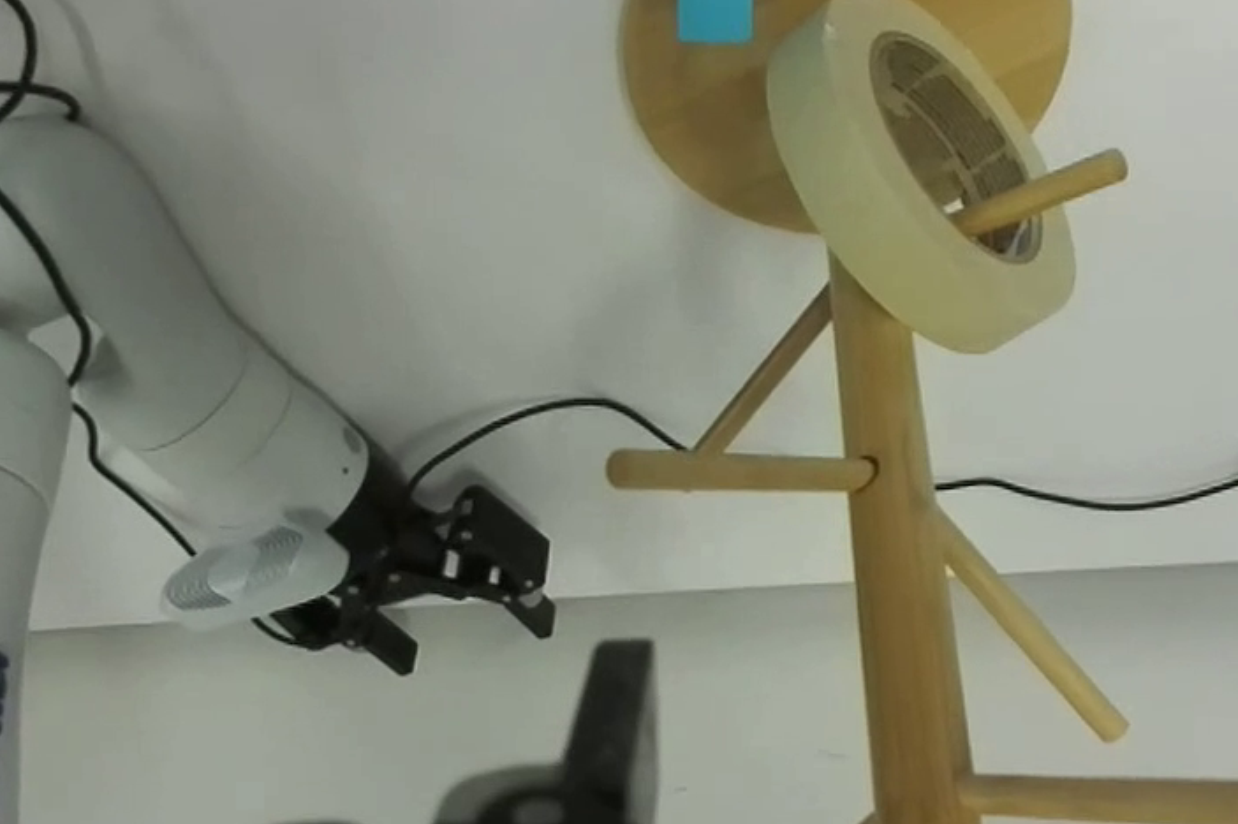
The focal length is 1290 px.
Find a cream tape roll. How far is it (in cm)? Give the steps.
Pixel: (888, 182)
Opposite edges: (813, 17), (1022, 330)
Span in pixels = √((1022 - 813)² + (330 - 17)²) = 376 px
True span ≈ 10.4 cm
Depth = focal length · true span / span in pixels = 1290 · 10.4 / 376 = 35.7 cm
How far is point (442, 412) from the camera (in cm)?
63.8
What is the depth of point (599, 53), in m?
0.485
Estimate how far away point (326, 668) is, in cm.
77.9
